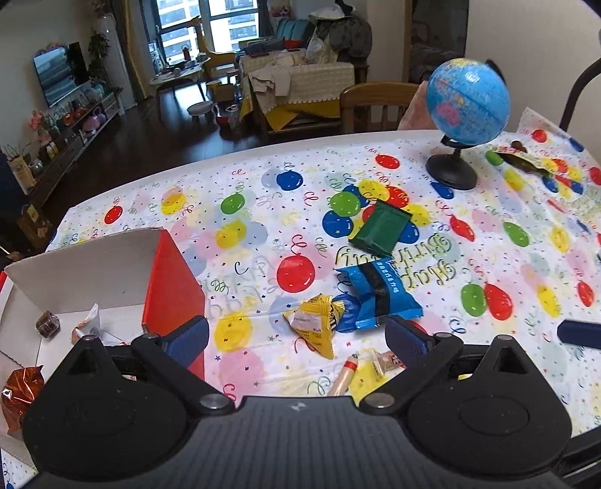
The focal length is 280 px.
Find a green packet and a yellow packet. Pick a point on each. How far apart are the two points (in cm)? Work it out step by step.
Green packet: at (379, 227), depth ~ 33.9 cm
Yellow packet: at (317, 325), depth ~ 24.3 cm
Gap across the image ~ 12.6 cm
Depth gap = 33.9 - 24.3 = 9.6 cm
Total distance = sqrt(gap across the image**2 + depth gap**2) = sqrt(12.6**2 + 9.6**2) = 15.8 cm
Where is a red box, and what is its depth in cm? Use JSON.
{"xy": [171, 285], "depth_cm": 21.6}
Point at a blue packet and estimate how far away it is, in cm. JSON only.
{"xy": [377, 295], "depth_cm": 24.8}
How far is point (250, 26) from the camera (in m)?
3.401
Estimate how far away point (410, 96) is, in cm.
72.9
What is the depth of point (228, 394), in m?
0.228
